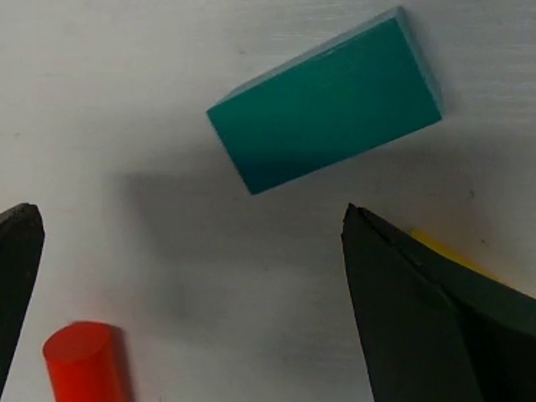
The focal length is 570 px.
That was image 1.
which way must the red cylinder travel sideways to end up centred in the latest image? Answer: right
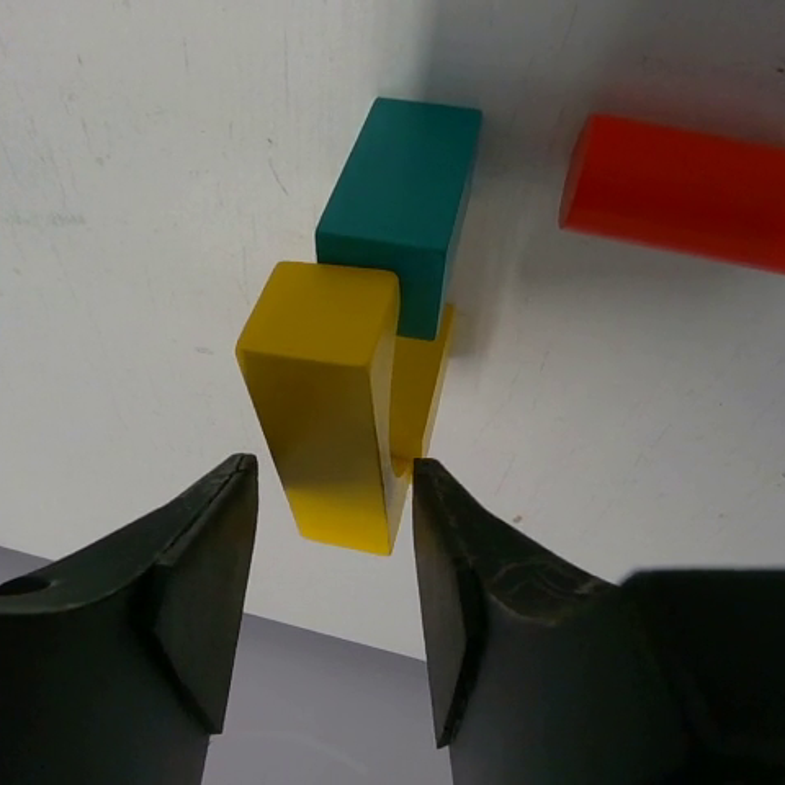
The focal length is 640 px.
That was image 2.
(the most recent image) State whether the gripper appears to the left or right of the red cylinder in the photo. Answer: left
